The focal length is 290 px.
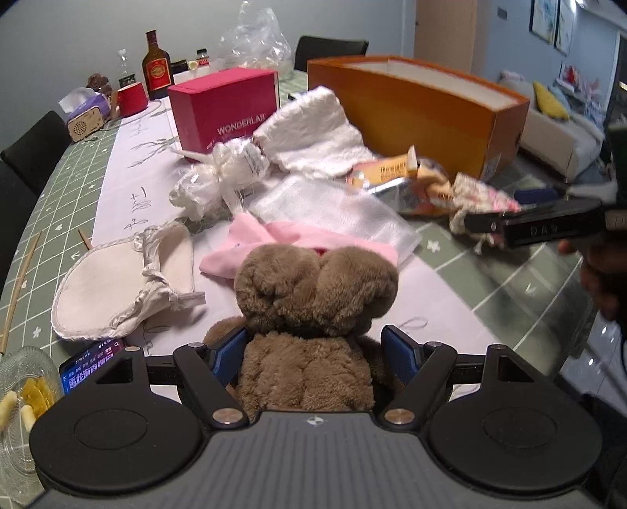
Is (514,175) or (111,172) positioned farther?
(111,172)

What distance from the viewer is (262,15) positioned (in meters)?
0.801

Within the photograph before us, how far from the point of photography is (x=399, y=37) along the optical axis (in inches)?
47.52

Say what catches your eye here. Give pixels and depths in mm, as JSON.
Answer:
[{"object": "magenta box", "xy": [227, 105], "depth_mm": 300}, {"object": "brown plush bear", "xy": [313, 313], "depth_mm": 127}]

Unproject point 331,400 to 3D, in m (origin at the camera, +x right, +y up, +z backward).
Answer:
(0.007, -0.056, -0.109)

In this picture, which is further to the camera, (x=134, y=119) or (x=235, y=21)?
(x=235, y=21)

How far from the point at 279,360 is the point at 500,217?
19.1 cm

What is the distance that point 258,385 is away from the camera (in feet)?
0.375

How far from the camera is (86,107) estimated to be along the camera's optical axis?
1.901 feet

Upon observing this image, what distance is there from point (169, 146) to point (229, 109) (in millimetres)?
210

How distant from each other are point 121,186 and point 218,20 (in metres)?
0.914

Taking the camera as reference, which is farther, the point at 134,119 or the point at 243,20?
the point at 243,20

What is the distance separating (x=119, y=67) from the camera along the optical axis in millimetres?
678

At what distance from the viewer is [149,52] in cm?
64.4

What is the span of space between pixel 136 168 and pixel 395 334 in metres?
0.468

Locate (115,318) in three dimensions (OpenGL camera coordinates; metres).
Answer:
(-0.156, -0.045, -0.187)

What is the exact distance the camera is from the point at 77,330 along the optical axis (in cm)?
17.7

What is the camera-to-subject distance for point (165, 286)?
0.193 meters
